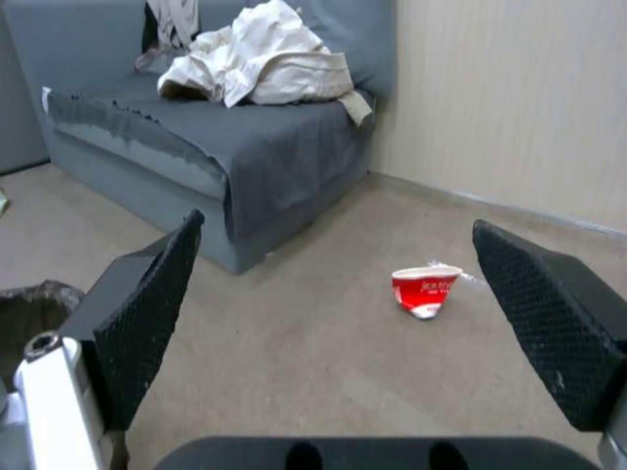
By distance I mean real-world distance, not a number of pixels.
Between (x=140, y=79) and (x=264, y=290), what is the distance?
3.423 feet

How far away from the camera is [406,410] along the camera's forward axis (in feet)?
1.841

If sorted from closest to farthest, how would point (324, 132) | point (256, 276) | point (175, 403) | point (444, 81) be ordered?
1. point (175, 403)
2. point (256, 276)
3. point (324, 132)
4. point (444, 81)

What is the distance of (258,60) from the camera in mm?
949

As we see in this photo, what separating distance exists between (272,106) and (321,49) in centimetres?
20.2

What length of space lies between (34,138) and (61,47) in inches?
16.06

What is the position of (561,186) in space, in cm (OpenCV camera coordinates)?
(78.4, -12.4, 101.7)

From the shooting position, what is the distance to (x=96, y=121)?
104.8 cm

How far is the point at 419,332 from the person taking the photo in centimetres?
69.9

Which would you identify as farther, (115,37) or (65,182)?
(115,37)

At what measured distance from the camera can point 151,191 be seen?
39.49 inches

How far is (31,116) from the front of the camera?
59.95 inches

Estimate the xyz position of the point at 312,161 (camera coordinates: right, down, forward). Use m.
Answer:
(-0.009, -0.164, 0.924)

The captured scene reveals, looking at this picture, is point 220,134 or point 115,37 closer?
point 220,134

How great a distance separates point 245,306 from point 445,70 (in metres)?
0.902

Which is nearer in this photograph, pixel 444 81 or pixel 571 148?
pixel 571 148

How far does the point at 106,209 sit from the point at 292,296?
866 millimetres

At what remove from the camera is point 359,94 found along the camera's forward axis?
42.50 inches

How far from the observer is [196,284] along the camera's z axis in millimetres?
852

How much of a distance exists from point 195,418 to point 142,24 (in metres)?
1.619

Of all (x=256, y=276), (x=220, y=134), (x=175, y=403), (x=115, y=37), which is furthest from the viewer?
(x=115, y=37)

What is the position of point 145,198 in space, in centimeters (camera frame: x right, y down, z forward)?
(-56.1, -9.7, 105.2)

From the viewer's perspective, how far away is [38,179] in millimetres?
1443
